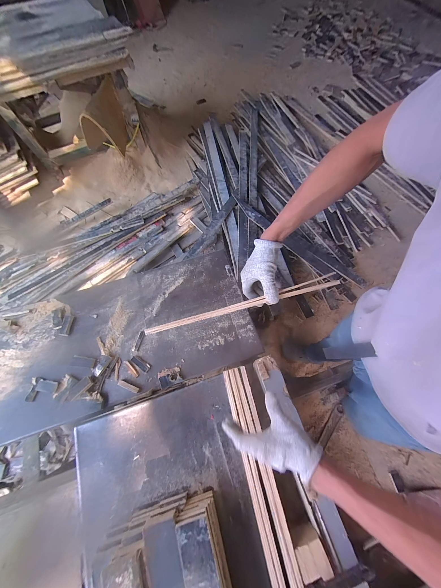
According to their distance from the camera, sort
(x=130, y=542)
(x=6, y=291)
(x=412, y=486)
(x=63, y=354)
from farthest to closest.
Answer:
(x=6, y=291), (x=412, y=486), (x=63, y=354), (x=130, y=542)

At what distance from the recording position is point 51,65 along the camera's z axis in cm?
93.4

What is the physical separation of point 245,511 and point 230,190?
5.759 feet

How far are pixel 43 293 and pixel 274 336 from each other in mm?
1566

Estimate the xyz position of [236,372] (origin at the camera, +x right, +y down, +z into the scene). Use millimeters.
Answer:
(43, 211, 550)

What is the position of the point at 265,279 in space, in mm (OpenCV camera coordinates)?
(95, -30, 426)

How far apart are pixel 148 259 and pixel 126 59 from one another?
1.021 meters

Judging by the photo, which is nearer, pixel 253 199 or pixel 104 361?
pixel 104 361

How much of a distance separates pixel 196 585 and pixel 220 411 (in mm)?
292

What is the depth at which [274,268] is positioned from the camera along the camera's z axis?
425 millimetres

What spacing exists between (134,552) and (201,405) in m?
0.284

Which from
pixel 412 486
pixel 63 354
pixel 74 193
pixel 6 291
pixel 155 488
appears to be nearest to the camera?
pixel 155 488

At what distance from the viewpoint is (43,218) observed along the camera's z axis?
1.600m

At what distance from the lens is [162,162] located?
1.817 meters

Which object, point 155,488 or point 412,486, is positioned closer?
point 155,488

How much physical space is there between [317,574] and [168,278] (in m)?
0.794

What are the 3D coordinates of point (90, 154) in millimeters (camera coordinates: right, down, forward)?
(-1015, -1090, 1592)

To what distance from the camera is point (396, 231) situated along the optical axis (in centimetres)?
174.0

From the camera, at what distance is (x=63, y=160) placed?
150.3cm

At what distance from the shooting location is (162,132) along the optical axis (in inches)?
73.57

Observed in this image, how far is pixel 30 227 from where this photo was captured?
1557mm

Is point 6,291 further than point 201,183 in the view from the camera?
No

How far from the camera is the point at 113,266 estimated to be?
137.6 cm
